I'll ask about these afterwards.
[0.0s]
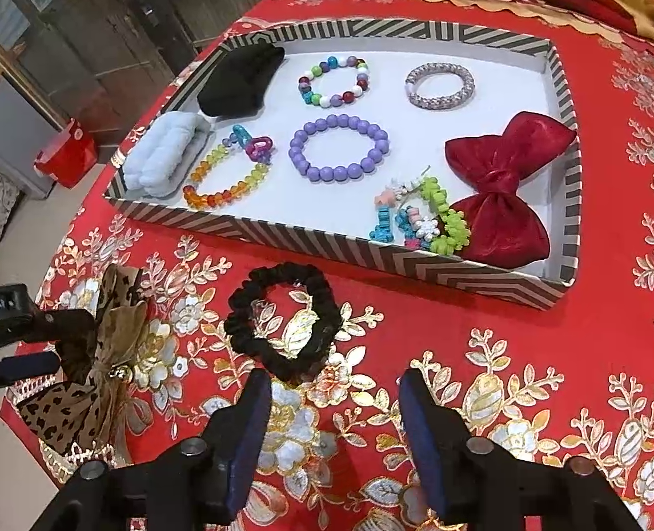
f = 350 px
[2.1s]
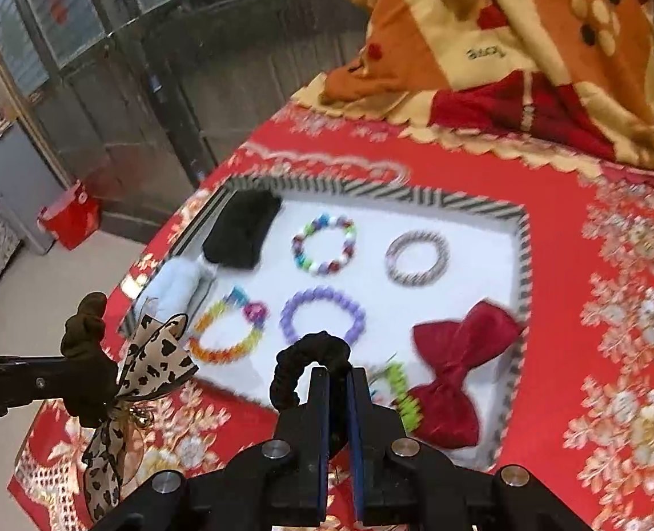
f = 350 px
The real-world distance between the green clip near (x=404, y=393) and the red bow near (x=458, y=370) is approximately 4.0 centimetres.
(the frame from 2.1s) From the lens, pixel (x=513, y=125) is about 40.7 centimetres away.
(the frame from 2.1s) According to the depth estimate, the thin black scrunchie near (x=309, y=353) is 12.7 centimetres from the camera.
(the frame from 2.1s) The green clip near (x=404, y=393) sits 22.1 centimetres from the camera.
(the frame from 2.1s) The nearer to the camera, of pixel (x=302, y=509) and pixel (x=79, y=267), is pixel (x=302, y=509).
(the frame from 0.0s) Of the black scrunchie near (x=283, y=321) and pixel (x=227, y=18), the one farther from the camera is pixel (x=227, y=18).
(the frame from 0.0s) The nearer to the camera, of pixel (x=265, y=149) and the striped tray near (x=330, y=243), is the striped tray near (x=330, y=243).
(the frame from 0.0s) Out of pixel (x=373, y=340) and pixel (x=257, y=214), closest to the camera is pixel (x=373, y=340).
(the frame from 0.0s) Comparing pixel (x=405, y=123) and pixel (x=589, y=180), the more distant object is pixel (x=405, y=123).
